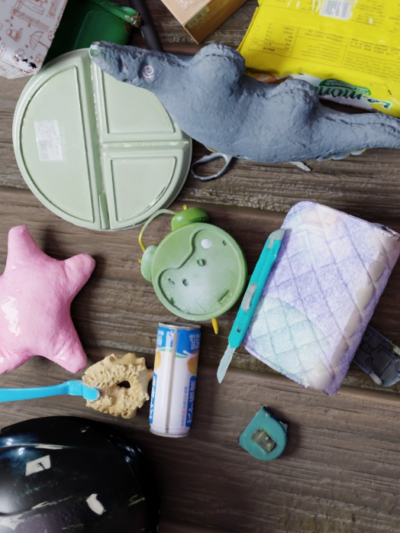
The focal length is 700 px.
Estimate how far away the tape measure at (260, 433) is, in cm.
84.2
